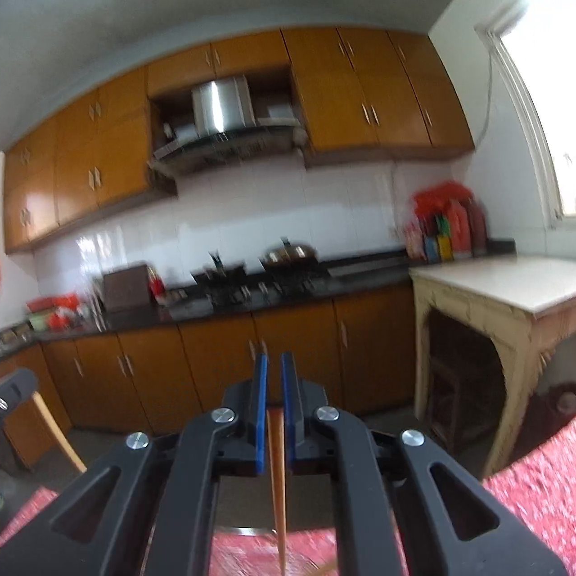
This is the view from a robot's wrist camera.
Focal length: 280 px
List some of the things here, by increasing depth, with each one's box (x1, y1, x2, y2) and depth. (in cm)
wooden cabinet: [147, 43, 215, 97]; 119.3 cm
silver range hood: [149, 76, 307, 177]; 120.0 cm
wooden cabinet: [410, 77, 474, 152]; 120.9 cm
wooden cabinet: [359, 73, 430, 147]; 122.4 cm
wooden cabinet: [95, 67, 147, 133]; 122.8 cm
wooden cabinet: [296, 69, 377, 151]; 123.4 cm
wooden cabinet: [334, 284, 415, 414]; 123.6 cm
wooden cabinet: [254, 301, 343, 406]; 124.7 cm
wooden cabinet: [56, 90, 97, 157]; 125.6 cm
wooden cabinet: [180, 314, 258, 411]; 127.6 cm
wooden cabinet: [118, 326, 202, 434]; 129.2 cm
wooden cabinet: [93, 111, 149, 205]; 132.3 cm
wooden cabinet: [43, 340, 106, 428]; 132.5 cm
wooden cabinet: [75, 335, 150, 433]; 133.6 cm
wooden cabinet: [54, 139, 100, 225]; 133.7 cm

